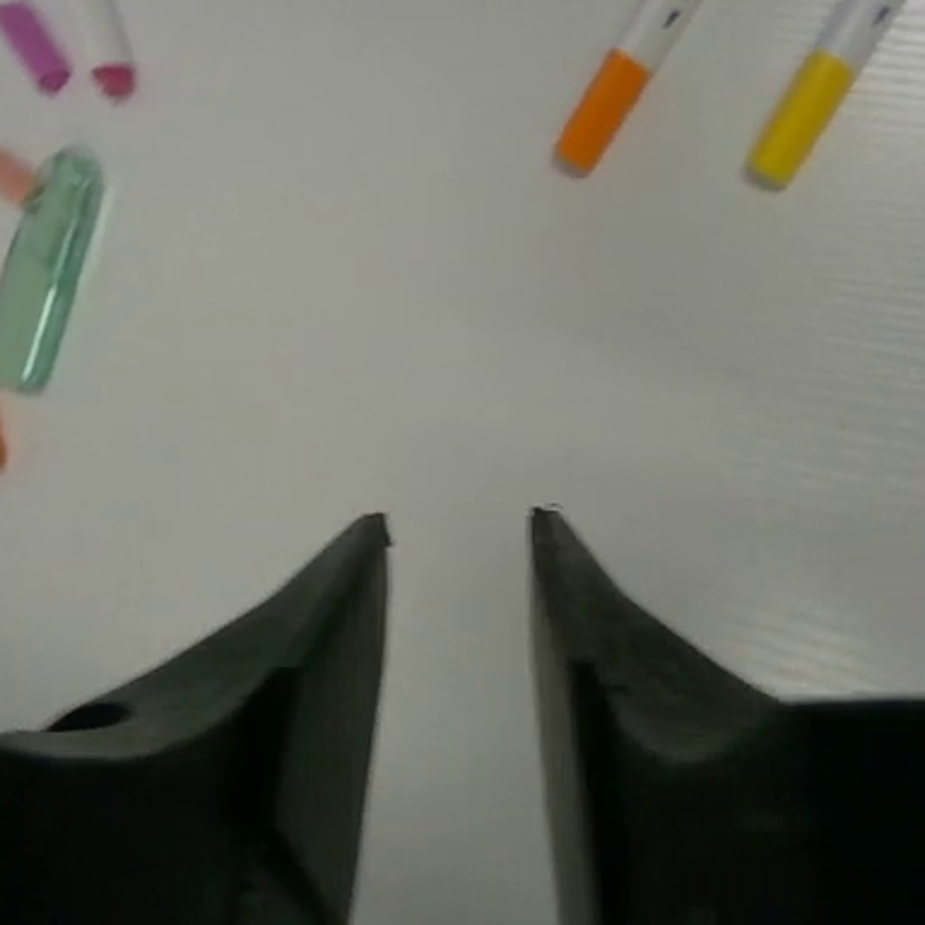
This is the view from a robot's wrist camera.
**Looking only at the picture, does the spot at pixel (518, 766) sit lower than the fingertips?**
yes

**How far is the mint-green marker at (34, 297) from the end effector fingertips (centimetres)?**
around 24.3 cm

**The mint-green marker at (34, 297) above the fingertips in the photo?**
yes

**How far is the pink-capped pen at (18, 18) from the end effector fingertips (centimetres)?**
around 28.2 cm

